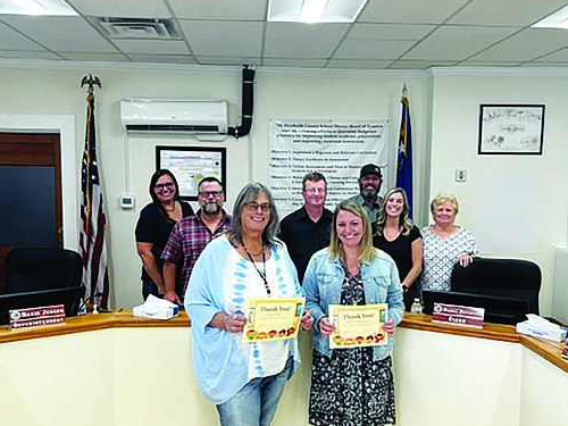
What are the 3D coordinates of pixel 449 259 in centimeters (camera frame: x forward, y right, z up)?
(309, 99, -28)

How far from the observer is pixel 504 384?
87.6 inches

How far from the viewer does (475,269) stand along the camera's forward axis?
3.02 meters

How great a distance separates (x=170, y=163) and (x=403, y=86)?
6.92ft

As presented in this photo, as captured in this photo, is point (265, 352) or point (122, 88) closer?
point (265, 352)

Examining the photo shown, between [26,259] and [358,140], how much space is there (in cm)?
278

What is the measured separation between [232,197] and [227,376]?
8.98ft

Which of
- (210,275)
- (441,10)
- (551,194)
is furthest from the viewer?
(551,194)

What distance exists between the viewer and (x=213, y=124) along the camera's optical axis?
4.35 meters

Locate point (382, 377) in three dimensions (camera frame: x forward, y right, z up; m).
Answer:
(2.15, 0.41, -0.69)

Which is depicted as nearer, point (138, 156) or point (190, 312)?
point (190, 312)

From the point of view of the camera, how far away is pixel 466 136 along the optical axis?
14.6ft

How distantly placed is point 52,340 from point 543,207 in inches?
159

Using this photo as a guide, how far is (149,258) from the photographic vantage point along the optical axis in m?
3.25

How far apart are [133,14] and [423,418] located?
264cm

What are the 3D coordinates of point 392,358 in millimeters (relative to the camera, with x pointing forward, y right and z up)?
(2394, 506, -679)

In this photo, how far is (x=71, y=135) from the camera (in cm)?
438

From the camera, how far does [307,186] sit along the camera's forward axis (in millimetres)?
3008

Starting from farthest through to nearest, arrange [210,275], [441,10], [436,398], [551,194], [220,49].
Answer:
1. [551,194]
2. [220,49]
3. [441,10]
4. [436,398]
5. [210,275]

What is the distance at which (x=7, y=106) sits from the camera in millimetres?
4318

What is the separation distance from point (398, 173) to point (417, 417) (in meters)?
2.50

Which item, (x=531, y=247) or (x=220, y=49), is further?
(x=531, y=247)

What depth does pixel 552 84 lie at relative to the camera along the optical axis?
446 cm
